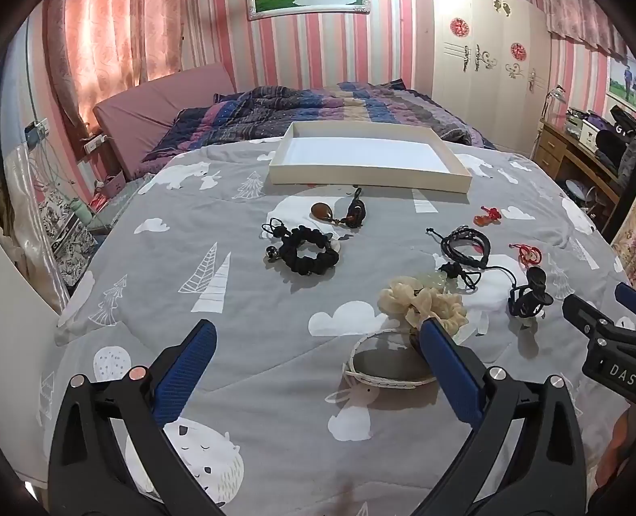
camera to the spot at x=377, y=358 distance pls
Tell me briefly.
Depth: 19.1 cm.
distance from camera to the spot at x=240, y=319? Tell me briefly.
About 22.1 cm from the camera.
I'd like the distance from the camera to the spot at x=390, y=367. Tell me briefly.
Roughly 18.4 cm.
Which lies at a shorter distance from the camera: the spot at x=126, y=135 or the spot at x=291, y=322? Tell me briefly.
The closer one is the spot at x=291, y=322.
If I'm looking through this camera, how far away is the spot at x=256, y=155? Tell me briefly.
The spot at x=256, y=155 sits about 45.9 cm away.
